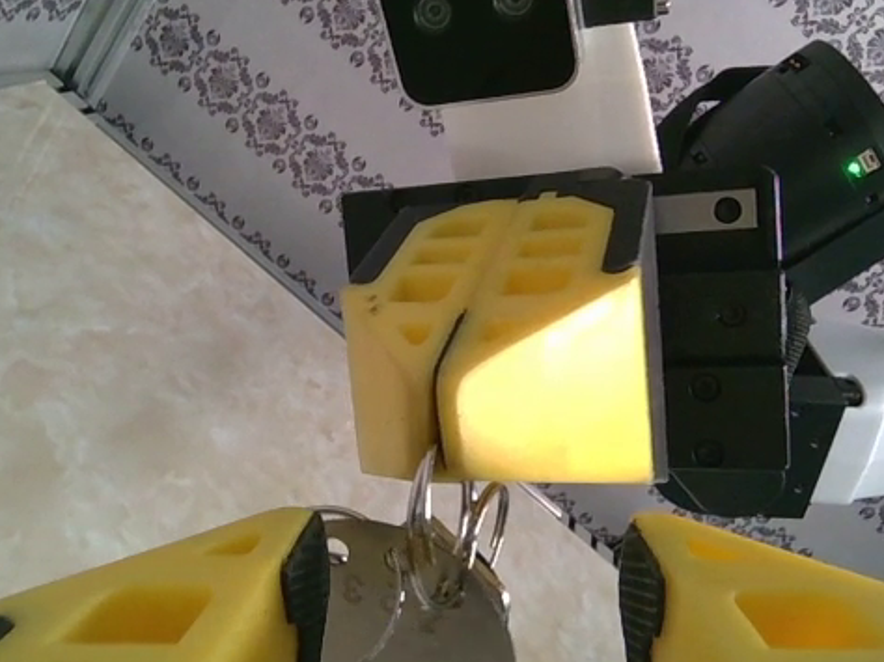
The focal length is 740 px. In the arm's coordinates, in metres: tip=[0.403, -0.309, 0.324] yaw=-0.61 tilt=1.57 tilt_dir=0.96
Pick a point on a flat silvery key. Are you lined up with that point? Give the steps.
Flat silvery key: at (372, 593)
Going straight down, the gripper lands: below the image
Offset right in the image ~ 0.002 m
Offset up in the image ~ 0.011 m
Image right, in the arm's axes = (cos(yaw), sin(yaw)) = (cos(-0.61), sin(-0.61)) = (0.820, -0.573)
Image up, in the arm's axes = (-sin(yaw), cos(yaw)) = (0.573, 0.820)
Move = offset right * image right + offset up * image up = 0.002 * (0.820, -0.573) + 0.011 * (0.573, 0.820) = (0.008, 0.008) m
Goal = tip + move = (0.403, -0.309) + (0.008, 0.008) = (0.411, -0.301) m
Length of the move = sqrt(0.008**2 + 0.008**2) = 0.011 m
Lined up (within 0.02 m)? 0.011 < 0.02, so yes
